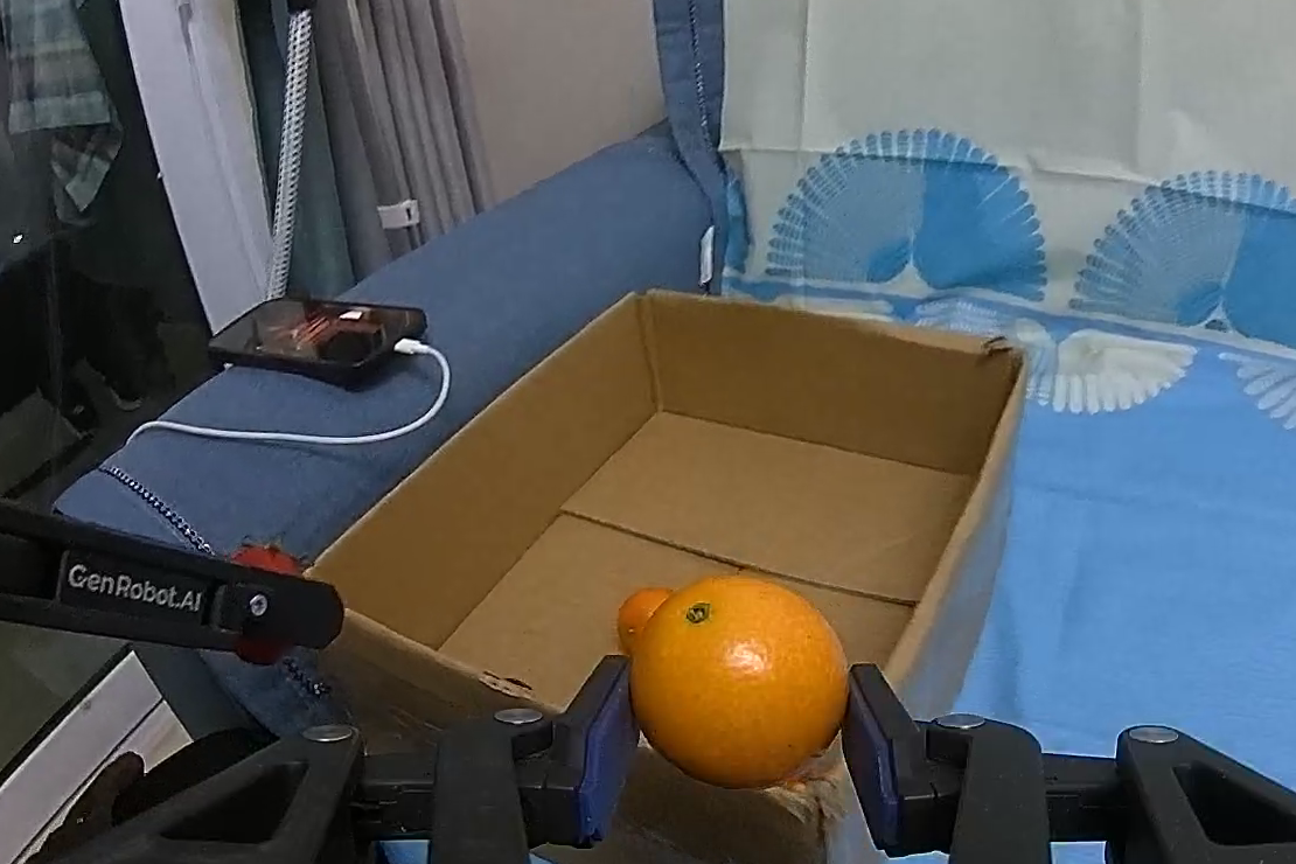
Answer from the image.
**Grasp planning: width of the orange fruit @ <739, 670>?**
Around 3.3 cm.

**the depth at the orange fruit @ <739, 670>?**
Around 12.5 cm.

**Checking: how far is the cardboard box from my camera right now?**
Around 64.4 cm.

